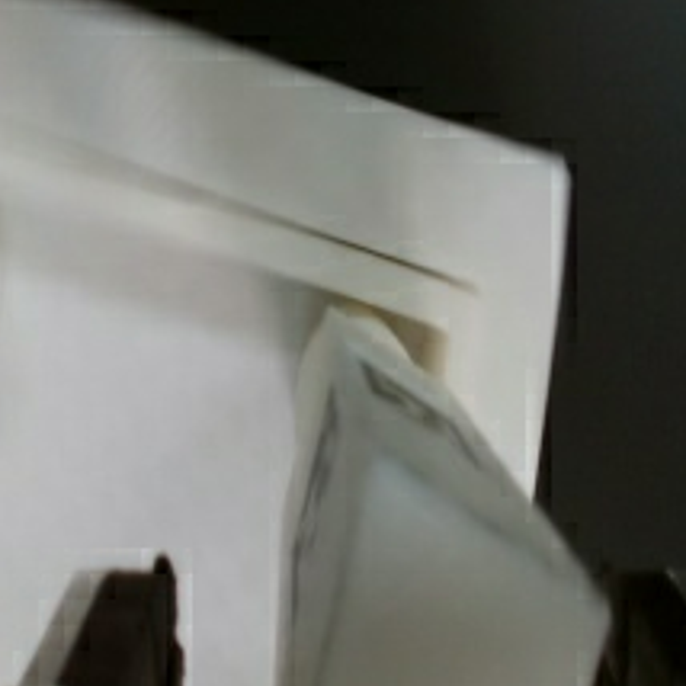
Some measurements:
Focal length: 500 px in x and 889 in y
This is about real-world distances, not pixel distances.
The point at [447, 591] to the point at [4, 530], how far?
I get 13.4 centimetres.
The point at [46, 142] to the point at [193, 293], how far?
I get 4.1 centimetres.
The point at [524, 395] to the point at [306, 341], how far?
I get 6.0 centimetres.
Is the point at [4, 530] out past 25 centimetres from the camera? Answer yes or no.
No.
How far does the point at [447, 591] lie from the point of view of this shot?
About 6.2 centimetres from the camera.
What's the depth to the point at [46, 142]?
Estimated at 11.3 centimetres.
